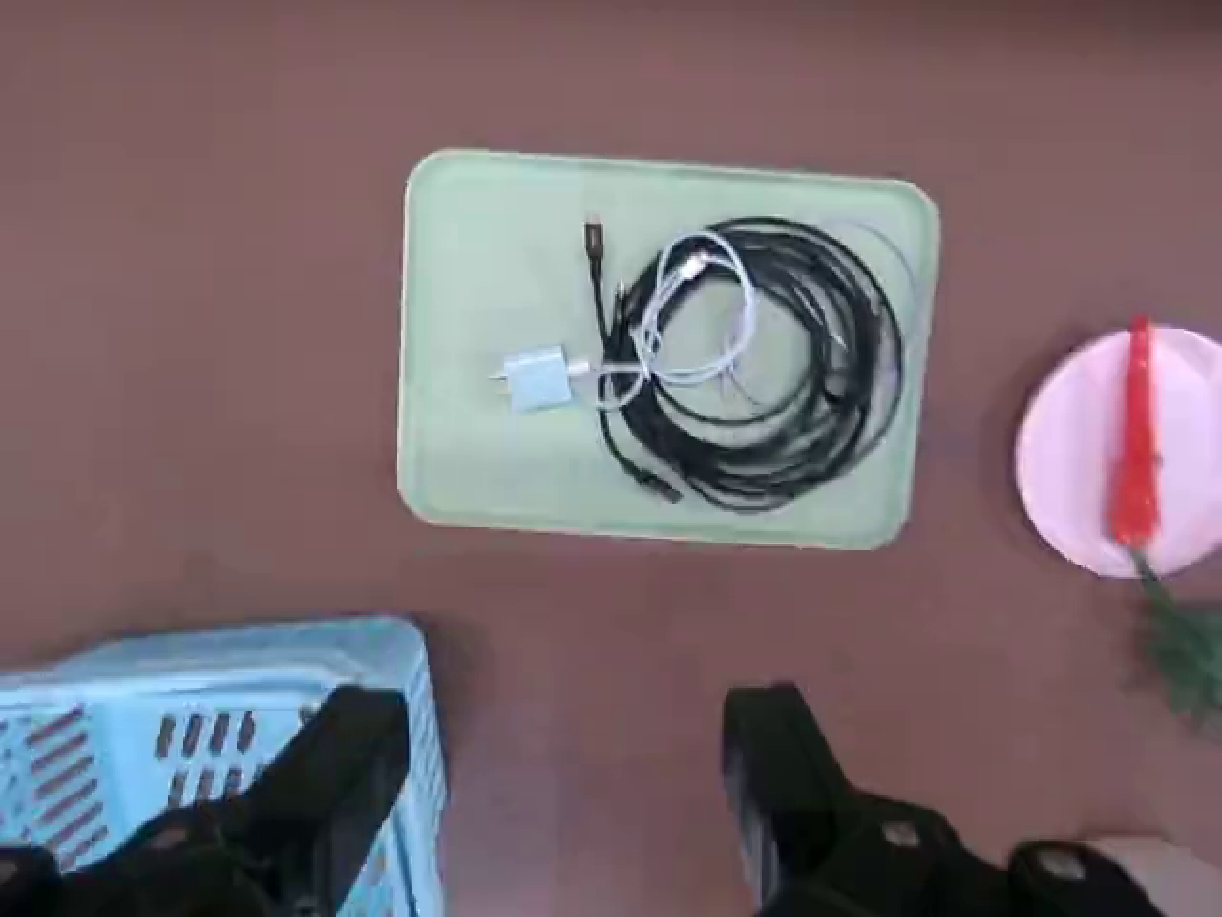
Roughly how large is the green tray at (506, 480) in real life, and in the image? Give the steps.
True size ≈ 38.3 cm
Edges: (401, 333), (925, 368)
Size in pixels = sqrt((925 - 401)^2 + (368 - 333)^2) = 525 px
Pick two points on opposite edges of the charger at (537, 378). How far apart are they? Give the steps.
True size ≈ 6.3 cm
Edges: (507, 385), (591, 367)
Size in pixels = sqrt((591 - 507)^2 + (385 - 367)^2) = 86 px
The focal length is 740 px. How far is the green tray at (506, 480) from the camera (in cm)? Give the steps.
Depth = focal length * true size / size in pixels = 740 * 38.3 / 525 = 54.0 cm
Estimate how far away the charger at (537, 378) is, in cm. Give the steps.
Depth = focal length * true size / size in pixels = 740 * 6.3 / 86 = 54.2 cm
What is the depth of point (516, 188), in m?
0.525
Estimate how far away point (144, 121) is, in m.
0.517
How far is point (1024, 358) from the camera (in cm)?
54.2
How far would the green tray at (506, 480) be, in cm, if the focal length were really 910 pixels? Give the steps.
Depth = focal length * true size / size in pixels = 910 * 38.3 / 525 = 66.4 cm
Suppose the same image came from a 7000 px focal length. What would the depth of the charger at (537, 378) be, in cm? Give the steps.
Depth = focal length * true size / size in pixels = 7000 * 6.3 / 86 = 512.8 cm
